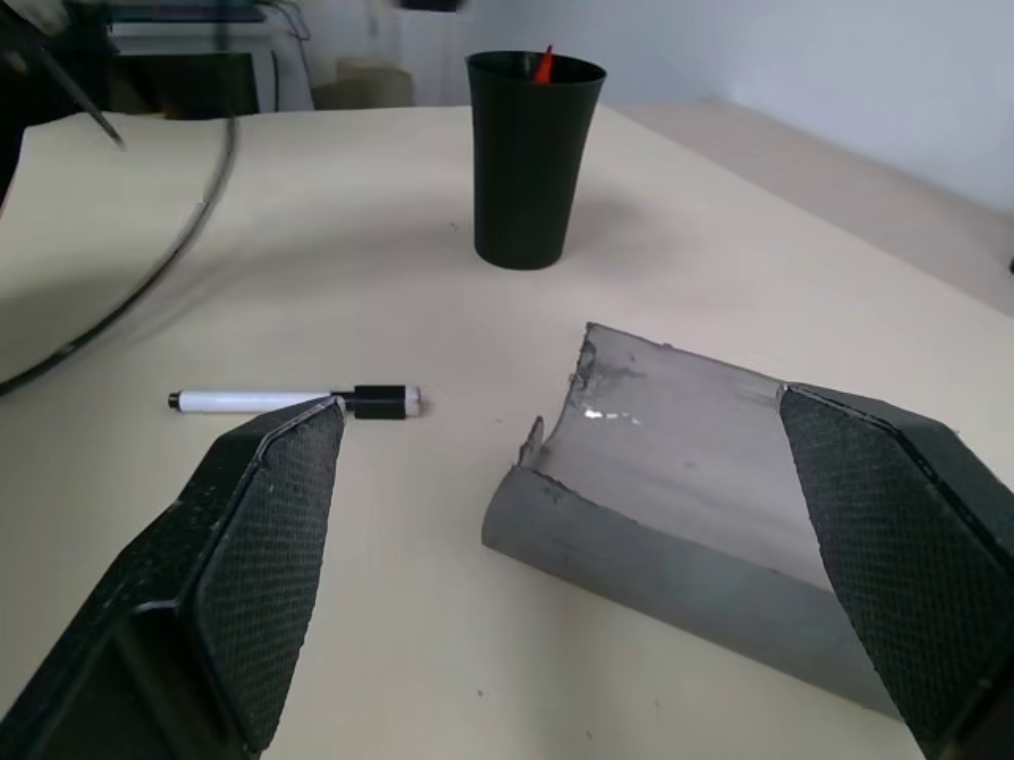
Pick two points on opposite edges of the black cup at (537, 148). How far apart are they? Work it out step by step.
Actual size: about 12.6 cm
Endpoints: (537, 53), (537, 268)
Apparent size = 268 - 53 = 215 px
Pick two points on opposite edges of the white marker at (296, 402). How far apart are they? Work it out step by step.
Actual size: about 11.1 cm
Endpoints: (168, 402), (420, 402)
Apparent size = 420 - 168 = 252 px
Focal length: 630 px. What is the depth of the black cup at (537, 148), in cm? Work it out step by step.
Distance = focal length * actual size / apparent size = 630 * 12.6 / 215 = 36.9 cm
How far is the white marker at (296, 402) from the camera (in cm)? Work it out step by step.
Distance = focal length * actual size / apparent size = 630 * 11.1 / 252 = 27.8 cm
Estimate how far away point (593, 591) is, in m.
0.21
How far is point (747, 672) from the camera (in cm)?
19.9
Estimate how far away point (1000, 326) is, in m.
0.39
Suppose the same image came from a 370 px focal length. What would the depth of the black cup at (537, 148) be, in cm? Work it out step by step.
Distance = focal length * actual size / apparent size = 370 * 12.6 / 215 = 21.7 cm
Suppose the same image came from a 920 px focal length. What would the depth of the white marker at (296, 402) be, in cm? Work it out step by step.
Distance = focal length * actual size / apparent size = 920 * 11.1 / 252 = 40.5 cm
